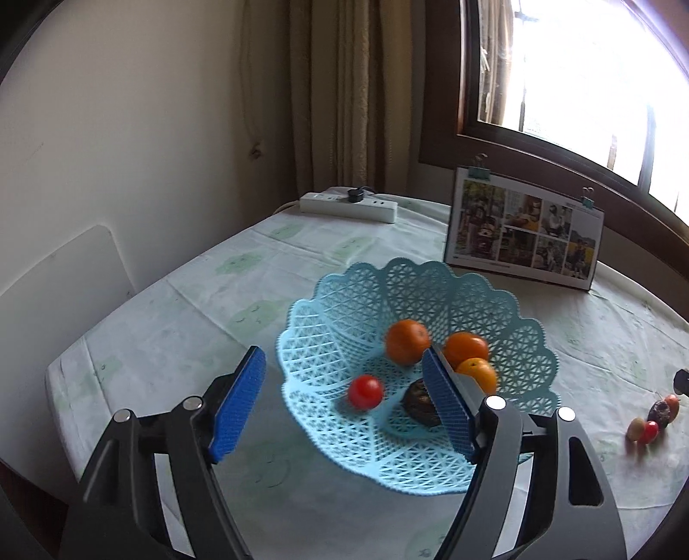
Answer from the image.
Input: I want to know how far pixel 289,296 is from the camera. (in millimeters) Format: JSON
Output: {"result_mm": 299}
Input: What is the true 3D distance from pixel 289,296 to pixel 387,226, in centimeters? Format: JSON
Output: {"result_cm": 24.2}
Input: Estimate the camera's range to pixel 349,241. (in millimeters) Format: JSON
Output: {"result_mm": 406}
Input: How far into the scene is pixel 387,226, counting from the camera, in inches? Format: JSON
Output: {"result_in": 18.1}
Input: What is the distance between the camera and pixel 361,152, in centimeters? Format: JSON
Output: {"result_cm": 68.2}
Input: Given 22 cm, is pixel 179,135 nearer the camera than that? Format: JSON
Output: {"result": false}
